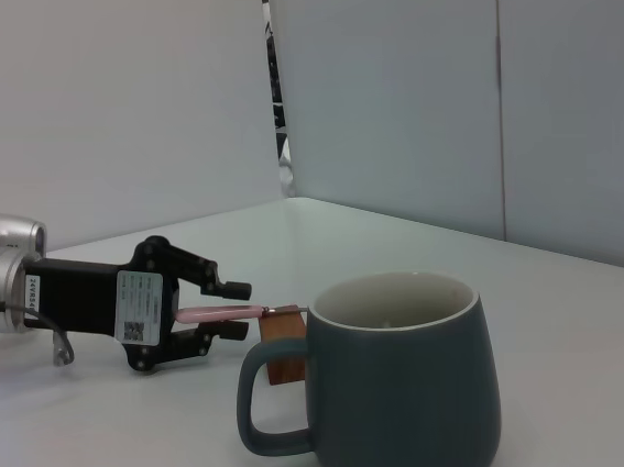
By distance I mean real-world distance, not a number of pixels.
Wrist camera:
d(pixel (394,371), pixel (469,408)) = 3.9 centimetres
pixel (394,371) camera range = 28.5 centimetres
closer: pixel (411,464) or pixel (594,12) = pixel (411,464)
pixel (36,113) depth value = 81.8 centimetres
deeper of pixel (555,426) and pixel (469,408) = pixel (555,426)
